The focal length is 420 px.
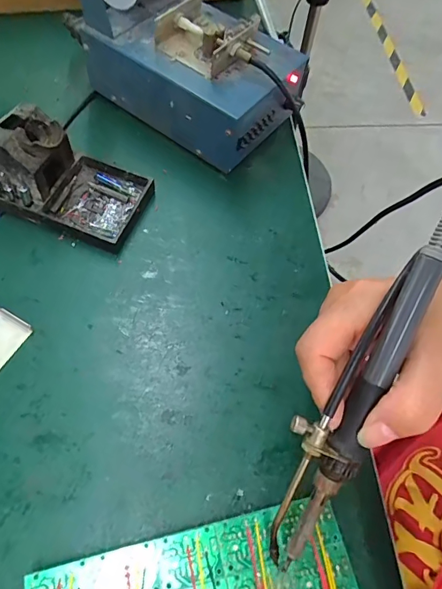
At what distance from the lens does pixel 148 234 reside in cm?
35.9

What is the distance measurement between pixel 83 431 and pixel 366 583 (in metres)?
0.20

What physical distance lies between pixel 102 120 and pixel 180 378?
286 millimetres

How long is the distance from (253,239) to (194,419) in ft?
0.53

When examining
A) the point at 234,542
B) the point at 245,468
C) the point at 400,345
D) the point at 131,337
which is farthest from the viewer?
the point at 131,337

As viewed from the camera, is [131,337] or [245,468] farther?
[131,337]

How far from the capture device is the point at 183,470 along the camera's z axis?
0.921ft

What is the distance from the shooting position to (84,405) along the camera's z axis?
292 millimetres

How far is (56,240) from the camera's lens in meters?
0.35

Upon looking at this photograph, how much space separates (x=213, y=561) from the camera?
0.25 meters

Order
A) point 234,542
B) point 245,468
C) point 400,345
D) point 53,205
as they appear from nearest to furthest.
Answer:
1. point 400,345
2. point 234,542
3. point 245,468
4. point 53,205

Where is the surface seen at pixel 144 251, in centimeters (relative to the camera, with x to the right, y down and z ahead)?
(-6.4, -3.6, 35.2)

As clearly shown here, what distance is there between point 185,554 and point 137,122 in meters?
0.37

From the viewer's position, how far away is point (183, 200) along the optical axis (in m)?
0.38

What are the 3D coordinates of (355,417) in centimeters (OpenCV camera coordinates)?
(6.5, 6.0, 21.6)

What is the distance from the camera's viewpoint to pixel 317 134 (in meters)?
1.67

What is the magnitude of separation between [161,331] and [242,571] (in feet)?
0.51

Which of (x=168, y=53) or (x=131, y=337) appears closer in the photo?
(x=131, y=337)

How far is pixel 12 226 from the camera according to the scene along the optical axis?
1.156ft

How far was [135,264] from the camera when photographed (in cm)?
34.6

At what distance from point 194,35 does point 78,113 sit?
145mm

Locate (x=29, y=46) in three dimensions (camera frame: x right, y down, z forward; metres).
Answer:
(-0.229, -0.296, 0.478)

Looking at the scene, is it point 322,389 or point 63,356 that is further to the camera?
point 63,356
